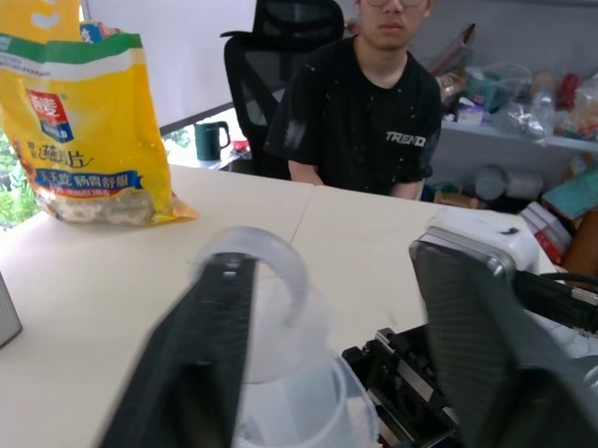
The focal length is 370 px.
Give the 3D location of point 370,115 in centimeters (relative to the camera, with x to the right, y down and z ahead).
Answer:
(17.2, -27.0, 87.8)

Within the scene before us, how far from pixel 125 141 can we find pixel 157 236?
132 millimetres

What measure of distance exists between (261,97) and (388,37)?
48.2cm

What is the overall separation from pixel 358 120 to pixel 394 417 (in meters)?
0.801

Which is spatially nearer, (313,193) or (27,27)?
(27,27)

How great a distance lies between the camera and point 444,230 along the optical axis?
0.512 feet

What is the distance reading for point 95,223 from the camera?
49.8 centimetres

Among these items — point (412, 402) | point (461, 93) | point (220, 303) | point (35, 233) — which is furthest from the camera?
point (461, 93)

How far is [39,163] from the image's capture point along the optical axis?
447mm

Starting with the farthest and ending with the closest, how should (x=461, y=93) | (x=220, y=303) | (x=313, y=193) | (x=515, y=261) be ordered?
(x=461, y=93) → (x=313, y=193) → (x=515, y=261) → (x=220, y=303)

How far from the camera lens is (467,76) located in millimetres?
1435

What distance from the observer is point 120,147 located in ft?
1.461

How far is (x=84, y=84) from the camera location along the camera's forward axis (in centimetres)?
39.8

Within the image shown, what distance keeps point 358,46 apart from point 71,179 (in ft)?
2.231

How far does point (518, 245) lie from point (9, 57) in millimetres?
528

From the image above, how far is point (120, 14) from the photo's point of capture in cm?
86.6

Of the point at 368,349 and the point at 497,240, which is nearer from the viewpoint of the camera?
the point at 497,240

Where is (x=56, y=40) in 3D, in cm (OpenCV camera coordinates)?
(-25.9, -20.0, 38.4)

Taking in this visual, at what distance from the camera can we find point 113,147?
44.0 cm

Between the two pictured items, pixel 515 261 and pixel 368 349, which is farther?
pixel 368 349

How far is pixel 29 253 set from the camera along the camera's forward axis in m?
0.445

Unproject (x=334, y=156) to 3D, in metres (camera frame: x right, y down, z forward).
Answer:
(0.088, -0.179, 0.920)

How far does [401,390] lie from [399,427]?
16 millimetres
